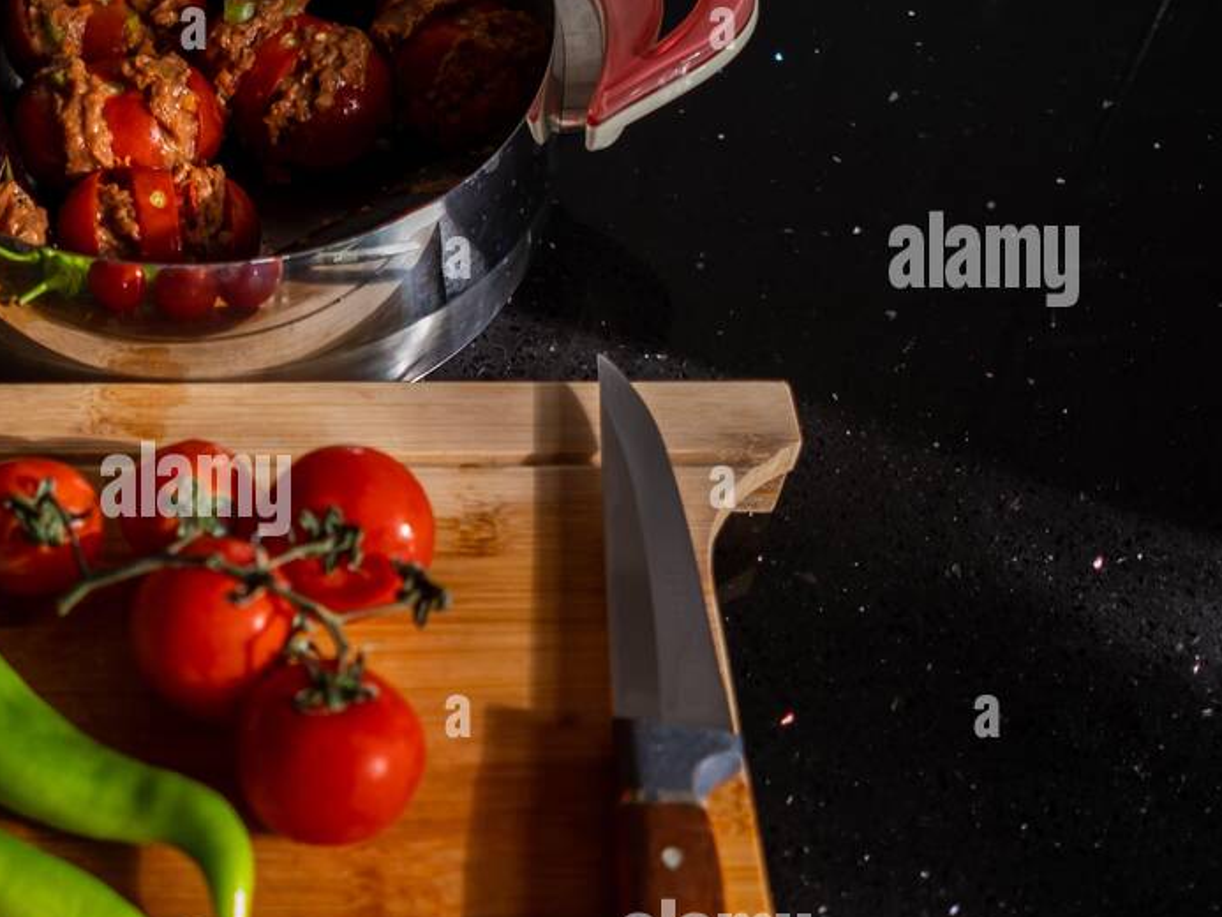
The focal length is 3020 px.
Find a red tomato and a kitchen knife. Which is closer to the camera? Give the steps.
Red tomato: at (120, 131), depth: about 97.0 cm
Kitchen knife: at (667, 824), depth: about 83.3 cm
Comparison: 83.3 < 97.0
Closer to the camera: kitchen knife
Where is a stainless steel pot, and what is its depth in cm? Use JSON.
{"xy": [318, 261], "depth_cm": 90.5}
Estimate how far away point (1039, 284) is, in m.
1.039
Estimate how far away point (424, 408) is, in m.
0.943
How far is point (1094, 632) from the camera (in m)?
0.946
